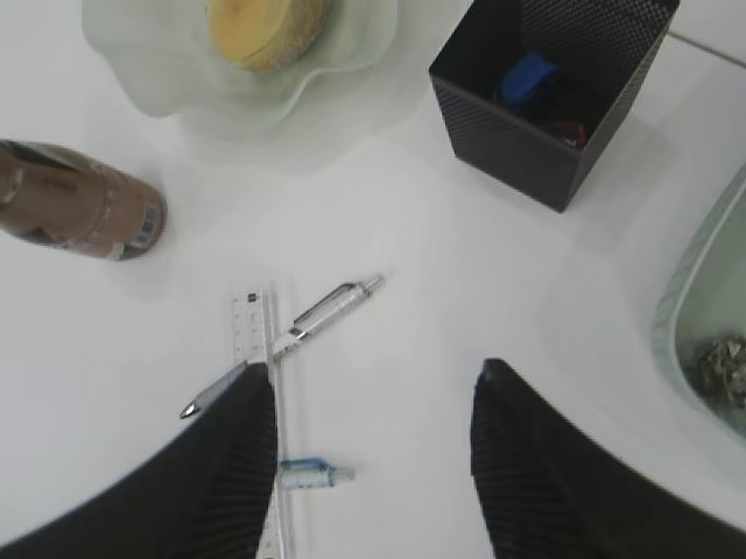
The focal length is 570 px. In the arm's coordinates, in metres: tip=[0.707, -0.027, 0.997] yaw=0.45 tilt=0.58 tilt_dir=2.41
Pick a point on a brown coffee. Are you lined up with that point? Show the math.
Brown coffee: pixel (65, 200)
Going straight down, the gripper lands at: (452, 338)
Error right in the picture ≈ -0.194 m
Error up in the picture ≈ 0.075 m
Picture right, in the arm's axes = (cos(yaw), sin(yaw)) = (cos(0.45), sin(0.45)) = (0.900, 0.435)
Picture up, in the arm's axes = (-sin(yaw), cos(yaw)) = (-0.435, 0.900)
Move = error right * picture right + error up * picture up = -0.194 * (0.900, 0.435) + 0.075 * (-0.435, 0.900) = (-0.207, -0.017) m
Target = tip + move = (0.707, -0.027) + (-0.207, -0.017) = (0.500, -0.044) m
Length of the move = sqrt((-0.207)^2 + (-0.017)^2) = 0.208 m
Lined up (within 0.02 m)? 0.208 >= 0.02, so no
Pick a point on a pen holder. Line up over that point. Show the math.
Pen holder: pixel (602, 43)
Going straight down, the gripper lands at: (452, 338)
Error right in the picture ≈ 0.077 m
Error up in the picture ≈ 0.139 m
Picture right, in the arm's axes = (cos(yaw), sin(yaw)) = (cos(0.45), sin(0.45)) = (0.900, 0.435)
Picture up, in the arm's axes = (-sin(yaw), cos(yaw)) = (-0.435, 0.900)
Move = error right * picture right + error up * picture up = 0.077 * (0.900, 0.435) + 0.139 * (-0.435, 0.900) = (0.009, 0.159) m
Target = tip + move = (0.707, -0.027) + (0.009, 0.159) = (0.716, 0.132) m
Length of the move = sqrt(0.009^2 + 0.159^2) = 0.159 m
Already lined up (within 0.02 m)? 0.159 >= 0.02, so no
